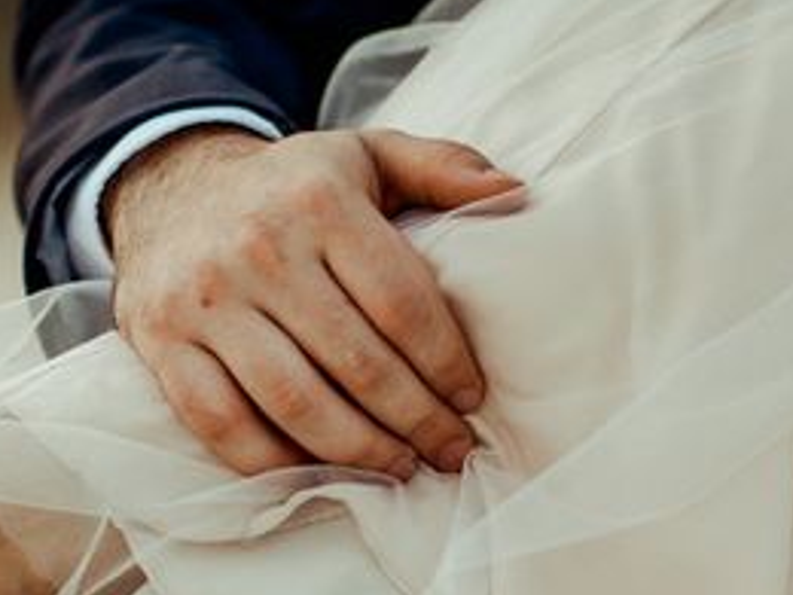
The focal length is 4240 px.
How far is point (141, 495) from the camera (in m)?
1.245
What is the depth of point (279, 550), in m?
1.232
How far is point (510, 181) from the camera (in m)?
1.251
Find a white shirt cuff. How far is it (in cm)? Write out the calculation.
Position in the image: (120, 157)
Endpoints: (65, 236), (233, 105)
Size in the image = sqrt((233 - 65)**2 + (236 - 105)**2) = 213 px
Physical size ~ 6.9 cm
Depth = focal length * physical size / size in the image = 4240 * 6.9 / 213 = 137.4 cm
